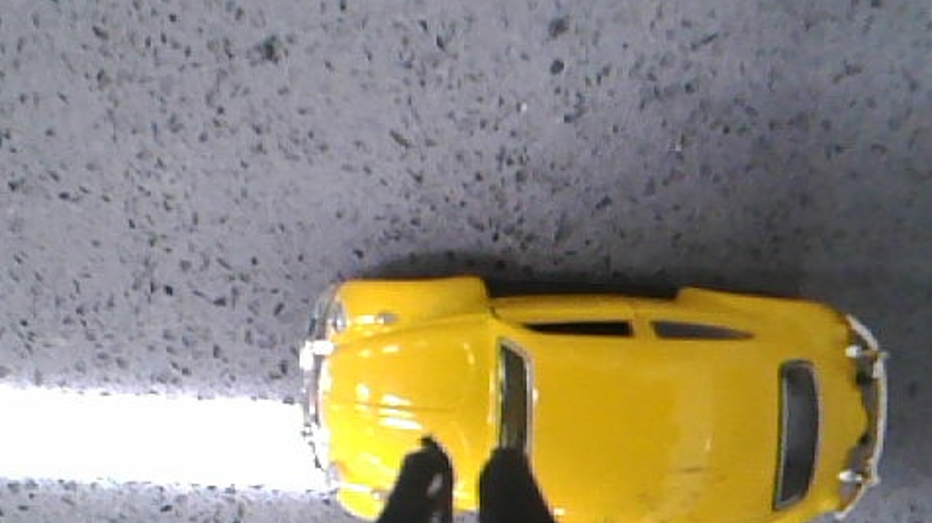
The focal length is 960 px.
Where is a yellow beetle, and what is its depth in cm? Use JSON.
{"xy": [698, 412], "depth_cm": 16.3}
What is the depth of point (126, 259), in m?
0.201
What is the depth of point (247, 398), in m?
0.202
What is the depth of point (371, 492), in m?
0.181
